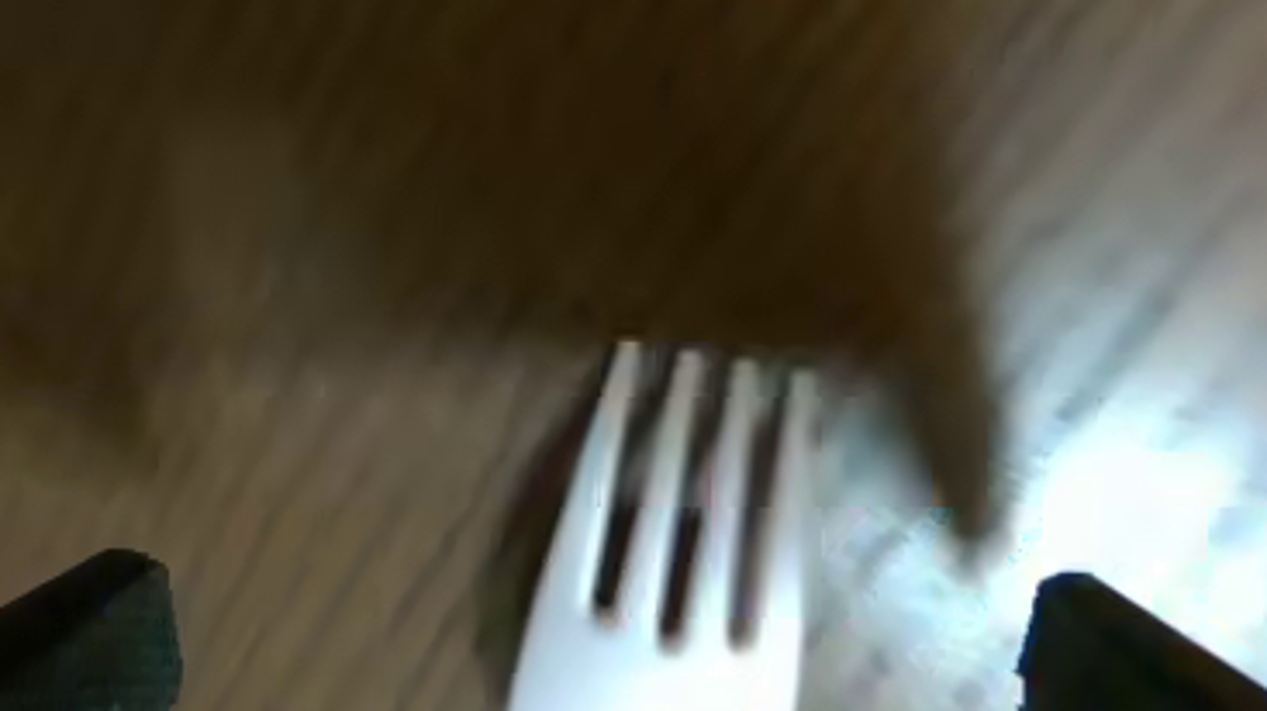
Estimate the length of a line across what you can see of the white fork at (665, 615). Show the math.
True span ≈ 2.5 cm
Endpoints: (538, 594), (800, 638)
Span in the image = √((800 − 538)² + (638 − 594)²) = 266 px
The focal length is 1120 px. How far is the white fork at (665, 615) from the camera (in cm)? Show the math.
Depth = focal length × true span / span in the image = 1120 × 2.5 / 266 = 10.5 cm
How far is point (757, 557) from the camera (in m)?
0.101
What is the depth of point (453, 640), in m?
0.111
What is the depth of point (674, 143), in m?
0.091
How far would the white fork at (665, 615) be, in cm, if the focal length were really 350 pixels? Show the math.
Depth = focal length × true span / span in the image = 350 × 2.5 / 266 = 3.3 cm
